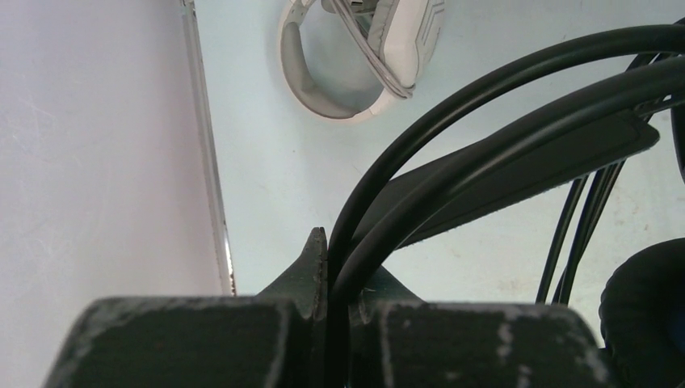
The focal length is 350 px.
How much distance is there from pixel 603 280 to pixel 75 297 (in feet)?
1.942

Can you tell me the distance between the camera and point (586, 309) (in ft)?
1.169

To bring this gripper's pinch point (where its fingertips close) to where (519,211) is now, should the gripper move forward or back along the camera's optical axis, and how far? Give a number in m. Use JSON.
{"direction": "forward", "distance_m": 0.226}

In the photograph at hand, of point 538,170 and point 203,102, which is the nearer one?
point 538,170

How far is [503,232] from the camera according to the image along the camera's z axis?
384 millimetres

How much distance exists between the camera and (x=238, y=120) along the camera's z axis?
0.523 metres

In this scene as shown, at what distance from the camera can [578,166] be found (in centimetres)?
8.7

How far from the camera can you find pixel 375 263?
8.5 cm

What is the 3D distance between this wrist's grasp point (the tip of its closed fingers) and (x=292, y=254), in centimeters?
36.5

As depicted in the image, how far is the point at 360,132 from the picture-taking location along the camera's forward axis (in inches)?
17.50

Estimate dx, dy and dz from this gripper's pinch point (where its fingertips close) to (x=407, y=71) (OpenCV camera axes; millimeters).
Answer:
(66, -143, 203)

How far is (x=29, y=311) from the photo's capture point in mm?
374

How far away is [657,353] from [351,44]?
16.09 inches

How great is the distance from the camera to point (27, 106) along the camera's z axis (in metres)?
0.395

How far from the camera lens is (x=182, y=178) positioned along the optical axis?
0.572m

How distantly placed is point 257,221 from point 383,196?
43.5 cm

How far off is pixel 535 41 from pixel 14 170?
0.576m

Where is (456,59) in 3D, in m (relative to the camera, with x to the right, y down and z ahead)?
(0.127, -0.153, 0.391)

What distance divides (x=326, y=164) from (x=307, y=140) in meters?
0.045

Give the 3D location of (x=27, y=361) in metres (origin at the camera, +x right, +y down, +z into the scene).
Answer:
(-0.338, 0.178, 0.367)

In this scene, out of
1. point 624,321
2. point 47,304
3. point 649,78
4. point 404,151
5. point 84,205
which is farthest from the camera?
point 84,205

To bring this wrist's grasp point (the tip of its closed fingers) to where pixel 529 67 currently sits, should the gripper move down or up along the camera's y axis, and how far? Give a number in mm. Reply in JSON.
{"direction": "up", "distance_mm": 51}

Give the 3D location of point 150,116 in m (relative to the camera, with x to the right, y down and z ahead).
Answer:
(-0.301, -0.121, 0.534)

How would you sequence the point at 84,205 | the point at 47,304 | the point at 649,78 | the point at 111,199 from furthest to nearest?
the point at 111,199 → the point at 84,205 → the point at 47,304 → the point at 649,78

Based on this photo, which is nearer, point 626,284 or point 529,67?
point 529,67

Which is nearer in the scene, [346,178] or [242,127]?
[346,178]

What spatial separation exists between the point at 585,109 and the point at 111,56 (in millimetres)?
594
